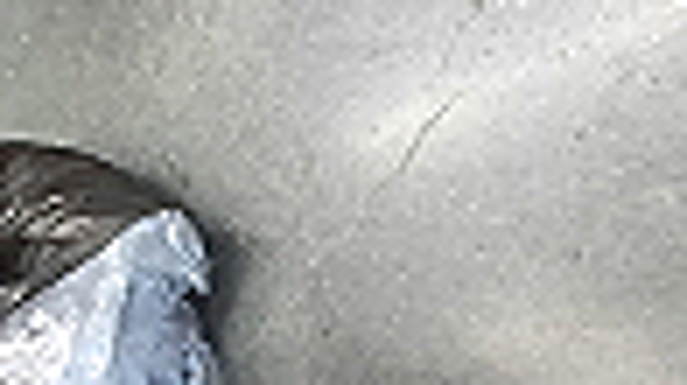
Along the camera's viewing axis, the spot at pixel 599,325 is 388 mm out.
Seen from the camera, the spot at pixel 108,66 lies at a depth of 699 mm.
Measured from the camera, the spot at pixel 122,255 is 477 mm away.
